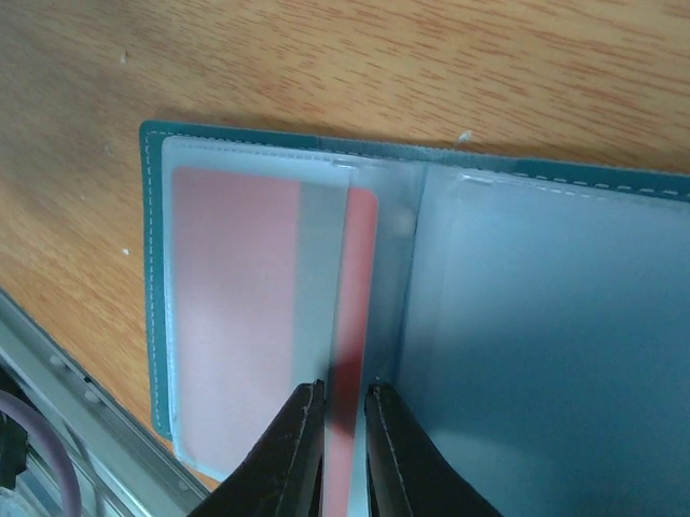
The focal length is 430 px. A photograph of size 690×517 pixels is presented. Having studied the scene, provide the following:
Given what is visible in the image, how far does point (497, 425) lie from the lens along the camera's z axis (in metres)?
0.074

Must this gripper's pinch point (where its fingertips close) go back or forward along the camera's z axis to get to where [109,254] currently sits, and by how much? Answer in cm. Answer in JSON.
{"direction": "forward", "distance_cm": 5.4}

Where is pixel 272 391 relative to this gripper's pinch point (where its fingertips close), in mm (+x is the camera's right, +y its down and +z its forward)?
(-17, -1, 6)

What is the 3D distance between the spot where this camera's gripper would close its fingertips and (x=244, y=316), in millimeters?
31

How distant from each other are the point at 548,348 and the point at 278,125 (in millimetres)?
75

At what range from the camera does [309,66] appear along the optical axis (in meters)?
0.095

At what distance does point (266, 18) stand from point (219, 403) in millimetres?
96

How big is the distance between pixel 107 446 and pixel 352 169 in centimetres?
18.0

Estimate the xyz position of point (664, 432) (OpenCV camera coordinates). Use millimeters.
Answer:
(47, 26, 60)

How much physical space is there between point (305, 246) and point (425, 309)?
0.028 metres

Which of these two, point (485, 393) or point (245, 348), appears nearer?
point (485, 393)

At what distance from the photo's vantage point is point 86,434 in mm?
188

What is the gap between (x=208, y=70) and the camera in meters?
0.109

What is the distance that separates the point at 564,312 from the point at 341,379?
48mm

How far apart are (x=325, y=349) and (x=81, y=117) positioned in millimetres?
117

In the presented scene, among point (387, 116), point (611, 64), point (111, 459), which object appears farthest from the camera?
point (111, 459)

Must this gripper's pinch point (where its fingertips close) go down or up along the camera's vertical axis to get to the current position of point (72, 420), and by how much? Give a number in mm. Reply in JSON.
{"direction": "down", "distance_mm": 42}

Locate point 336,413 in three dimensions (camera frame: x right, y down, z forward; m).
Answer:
(-0.001, 0.035, 0.095)

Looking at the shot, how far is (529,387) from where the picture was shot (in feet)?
0.229

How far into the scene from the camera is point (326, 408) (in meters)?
0.096

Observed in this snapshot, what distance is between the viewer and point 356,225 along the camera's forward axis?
83mm

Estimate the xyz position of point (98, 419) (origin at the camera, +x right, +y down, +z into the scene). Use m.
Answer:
(-0.112, 0.076, 0.193)

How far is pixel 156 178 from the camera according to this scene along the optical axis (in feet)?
0.382

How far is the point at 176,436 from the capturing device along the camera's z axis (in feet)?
0.406

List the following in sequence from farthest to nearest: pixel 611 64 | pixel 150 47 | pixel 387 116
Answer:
pixel 150 47 > pixel 387 116 > pixel 611 64

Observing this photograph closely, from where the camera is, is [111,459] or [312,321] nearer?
[312,321]
